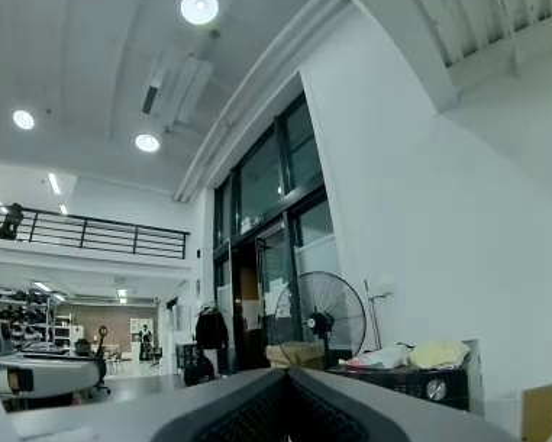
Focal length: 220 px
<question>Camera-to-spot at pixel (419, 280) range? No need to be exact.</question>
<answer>1.2 m</answer>
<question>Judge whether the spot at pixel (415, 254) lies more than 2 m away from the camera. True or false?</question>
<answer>False</answer>
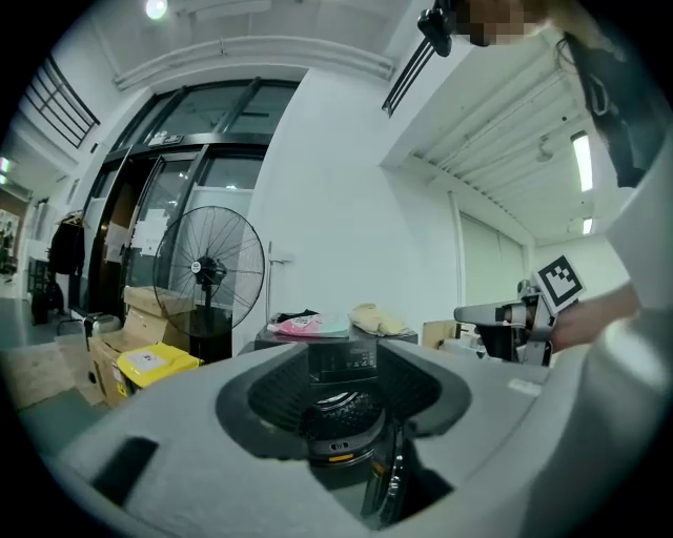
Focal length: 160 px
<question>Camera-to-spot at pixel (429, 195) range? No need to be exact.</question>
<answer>1.7 m</answer>
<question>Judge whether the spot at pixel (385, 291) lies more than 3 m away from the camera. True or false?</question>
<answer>False</answer>
